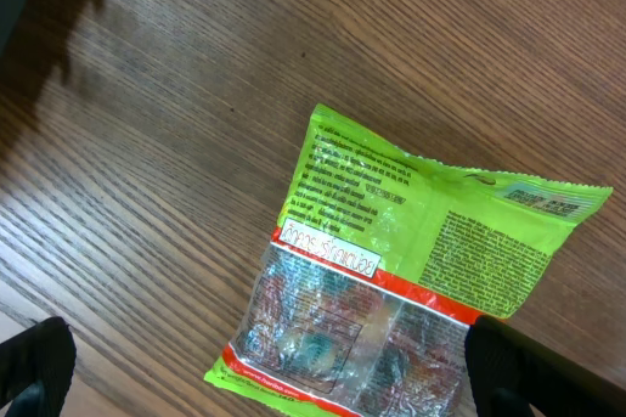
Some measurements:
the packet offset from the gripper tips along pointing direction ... 89 millimetres
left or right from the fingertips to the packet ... right
